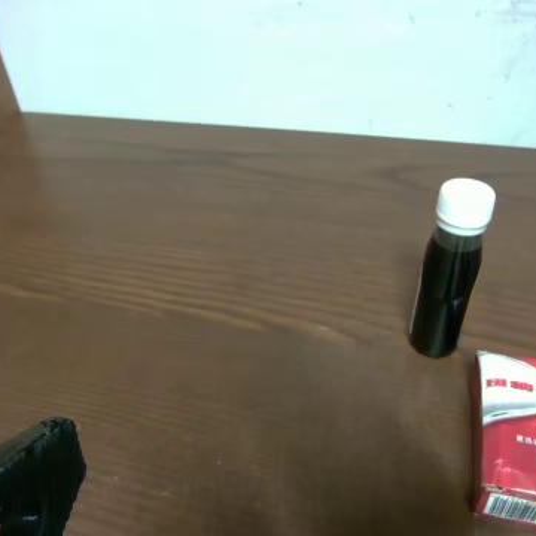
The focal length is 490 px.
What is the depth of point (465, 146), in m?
0.567
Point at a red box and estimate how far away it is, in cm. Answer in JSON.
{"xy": [526, 387], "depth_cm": 25.7}
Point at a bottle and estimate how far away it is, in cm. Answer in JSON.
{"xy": [466, 195], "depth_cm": 25.3}
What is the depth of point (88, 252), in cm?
41.2
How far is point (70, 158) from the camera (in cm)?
55.8
